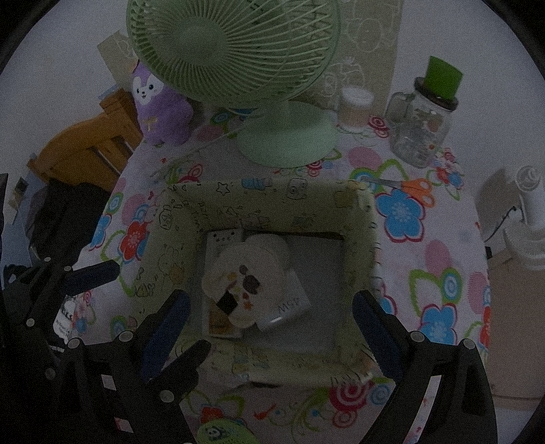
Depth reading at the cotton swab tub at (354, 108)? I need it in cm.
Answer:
Close to 27.7 centimetres.
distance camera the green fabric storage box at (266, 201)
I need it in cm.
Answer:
The depth is 19.2 centimetres.
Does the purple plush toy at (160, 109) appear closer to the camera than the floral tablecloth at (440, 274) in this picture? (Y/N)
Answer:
N
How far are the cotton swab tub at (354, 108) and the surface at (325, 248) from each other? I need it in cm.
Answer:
About 23.6 centimetres, straight-line.
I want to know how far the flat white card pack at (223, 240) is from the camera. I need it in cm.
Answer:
23.6 centimetres from the camera.
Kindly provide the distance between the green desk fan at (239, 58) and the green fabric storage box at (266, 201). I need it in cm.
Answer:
Best guess: 13.3 centimetres.
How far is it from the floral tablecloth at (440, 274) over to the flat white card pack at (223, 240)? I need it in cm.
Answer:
Roughly 28.4 centimetres in a straight line.
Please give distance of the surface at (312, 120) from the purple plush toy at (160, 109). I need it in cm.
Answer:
The distance is about 27.4 centimetres.
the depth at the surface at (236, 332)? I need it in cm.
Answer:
The camera is 18.9 centimetres from the surface at (236, 332).
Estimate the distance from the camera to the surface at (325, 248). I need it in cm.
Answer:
Looks like 23.7 centimetres.
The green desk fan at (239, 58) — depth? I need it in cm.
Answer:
Somewhere near 12.5 centimetres.
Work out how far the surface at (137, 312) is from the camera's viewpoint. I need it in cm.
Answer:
Close to 14.6 centimetres.
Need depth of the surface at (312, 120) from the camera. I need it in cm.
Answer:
About 31.4 centimetres from the camera.
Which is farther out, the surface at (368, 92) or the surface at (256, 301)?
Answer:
The surface at (368, 92) sits farther back.
